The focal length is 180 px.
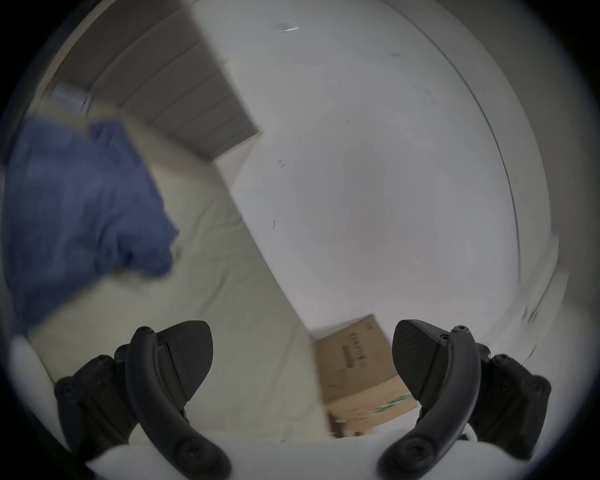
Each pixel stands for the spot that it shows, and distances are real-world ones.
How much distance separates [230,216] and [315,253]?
22.96 inches

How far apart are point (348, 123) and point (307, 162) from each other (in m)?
0.416

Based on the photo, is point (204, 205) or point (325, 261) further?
point (325, 261)

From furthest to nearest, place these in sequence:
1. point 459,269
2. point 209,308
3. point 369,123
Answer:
point 459,269 > point 369,123 > point 209,308

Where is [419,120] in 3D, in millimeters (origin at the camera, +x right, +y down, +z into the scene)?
(921, -931, 1010)

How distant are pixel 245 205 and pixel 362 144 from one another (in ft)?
2.902

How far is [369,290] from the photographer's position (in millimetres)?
1217

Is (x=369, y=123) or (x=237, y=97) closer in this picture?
(x=237, y=97)

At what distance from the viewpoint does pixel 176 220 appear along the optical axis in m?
0.500

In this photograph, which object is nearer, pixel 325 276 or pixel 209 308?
pixel 209 308

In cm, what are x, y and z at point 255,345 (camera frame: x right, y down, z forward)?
(-15.6, 36.5, 55.2)

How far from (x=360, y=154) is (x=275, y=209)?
673 millimetres

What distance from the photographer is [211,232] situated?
68.1 centimetres

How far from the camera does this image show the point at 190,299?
0.409m

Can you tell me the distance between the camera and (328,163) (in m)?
1.098

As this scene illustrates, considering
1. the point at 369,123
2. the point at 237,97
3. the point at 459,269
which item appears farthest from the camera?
the point at 459,269

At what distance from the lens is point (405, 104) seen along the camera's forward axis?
99.4cm

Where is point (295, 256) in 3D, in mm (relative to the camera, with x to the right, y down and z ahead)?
(-33, 108, 1194)

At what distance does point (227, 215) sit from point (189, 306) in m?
0.621

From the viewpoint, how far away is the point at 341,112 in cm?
103.5

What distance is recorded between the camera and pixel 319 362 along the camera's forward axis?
3.289ft

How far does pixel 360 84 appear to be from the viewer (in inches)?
38.83

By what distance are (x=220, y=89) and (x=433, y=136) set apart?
4.842ft
